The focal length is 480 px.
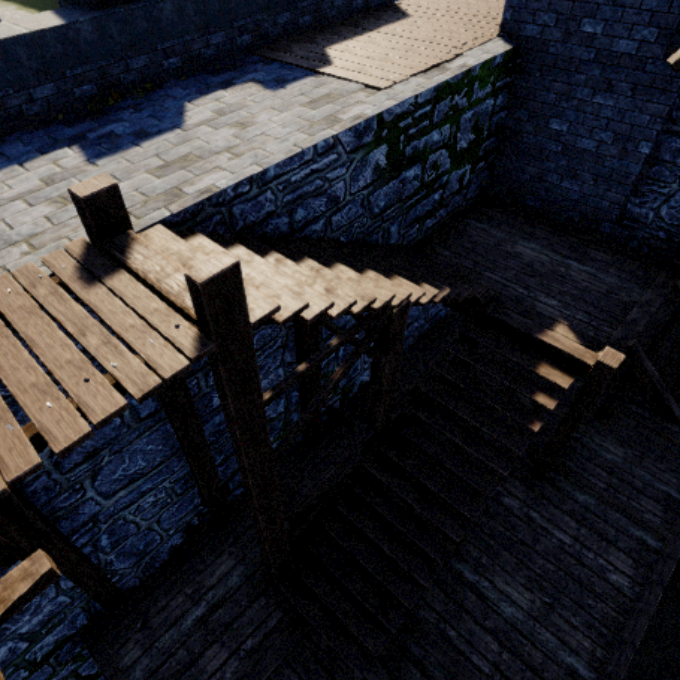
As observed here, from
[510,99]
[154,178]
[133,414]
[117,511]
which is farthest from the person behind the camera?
[510,99]

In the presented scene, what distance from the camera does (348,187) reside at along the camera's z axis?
22.2 feet

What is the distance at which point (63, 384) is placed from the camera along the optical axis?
3018 mm

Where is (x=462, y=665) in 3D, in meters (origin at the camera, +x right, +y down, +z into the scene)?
(1.77, 4.82, 7.24)

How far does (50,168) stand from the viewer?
547 cm

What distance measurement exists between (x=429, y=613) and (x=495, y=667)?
43.3 inches

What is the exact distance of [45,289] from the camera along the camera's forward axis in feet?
12.1

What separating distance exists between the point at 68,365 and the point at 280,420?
226 inches

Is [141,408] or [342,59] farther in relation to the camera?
[342,59]

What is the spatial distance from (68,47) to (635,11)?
318 inches

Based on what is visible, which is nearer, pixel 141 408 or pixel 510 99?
pixel 141 408

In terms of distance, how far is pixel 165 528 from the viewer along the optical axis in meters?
7.55

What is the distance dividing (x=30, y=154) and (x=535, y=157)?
851 centimetres

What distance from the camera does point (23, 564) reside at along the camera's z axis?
88.9 inches

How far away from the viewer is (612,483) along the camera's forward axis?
9.39m

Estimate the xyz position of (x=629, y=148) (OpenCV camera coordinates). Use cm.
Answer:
(473, -316, 837)

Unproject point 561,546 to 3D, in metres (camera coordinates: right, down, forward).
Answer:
(3.73, 3.53, 8.55)

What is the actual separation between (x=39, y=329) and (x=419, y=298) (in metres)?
4.10

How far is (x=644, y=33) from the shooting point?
745 cm

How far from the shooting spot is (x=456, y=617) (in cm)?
770

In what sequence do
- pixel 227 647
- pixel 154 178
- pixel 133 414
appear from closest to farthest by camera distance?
pixel 154 178
pixel 133 414
pixel 227 647

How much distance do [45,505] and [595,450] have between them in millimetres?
9588
